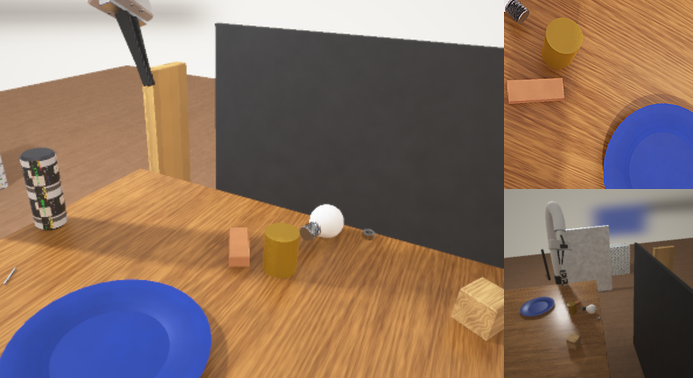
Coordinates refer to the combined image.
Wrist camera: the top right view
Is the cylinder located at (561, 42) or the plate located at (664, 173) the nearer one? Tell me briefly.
That would be the cylinder.
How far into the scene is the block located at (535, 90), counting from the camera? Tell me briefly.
The depth is 0.351 meters.
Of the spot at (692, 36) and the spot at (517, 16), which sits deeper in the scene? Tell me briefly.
The spot at (692, 36) is more distant.
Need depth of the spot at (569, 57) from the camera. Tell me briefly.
Its depth is about 0.348 meters.
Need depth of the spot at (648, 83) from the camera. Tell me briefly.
Its depth is about 0.440 meters.
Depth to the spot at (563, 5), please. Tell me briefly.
It's 0.419 meters away.
